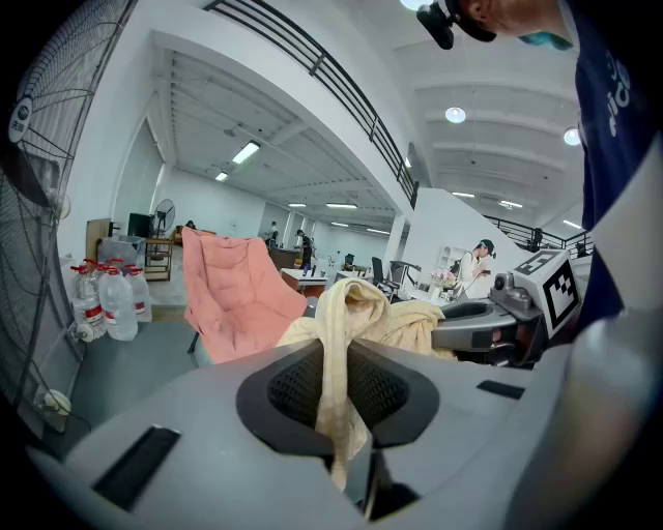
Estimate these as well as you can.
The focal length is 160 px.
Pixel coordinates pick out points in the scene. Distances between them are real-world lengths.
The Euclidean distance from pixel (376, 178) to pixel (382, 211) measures 2.4 m.
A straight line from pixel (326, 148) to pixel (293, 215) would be 3.4 m long.
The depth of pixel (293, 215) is 5.6 m.
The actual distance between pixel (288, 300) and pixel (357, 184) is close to 3.3 m.
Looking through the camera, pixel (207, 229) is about 4.5 m away.
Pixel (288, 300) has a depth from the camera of 1.1 m.
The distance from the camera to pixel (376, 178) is 2.6 m.
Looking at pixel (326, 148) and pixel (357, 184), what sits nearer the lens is pixel (326, 148).
